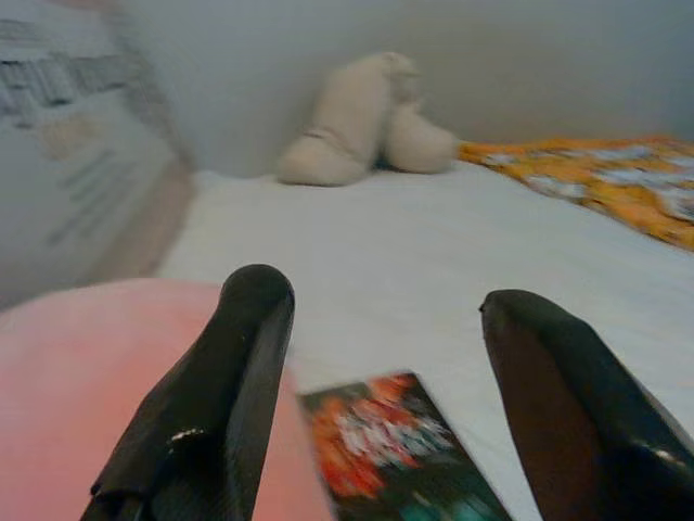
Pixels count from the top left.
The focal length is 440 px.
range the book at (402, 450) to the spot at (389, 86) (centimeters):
89
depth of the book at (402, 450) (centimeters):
34
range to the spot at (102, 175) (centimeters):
60
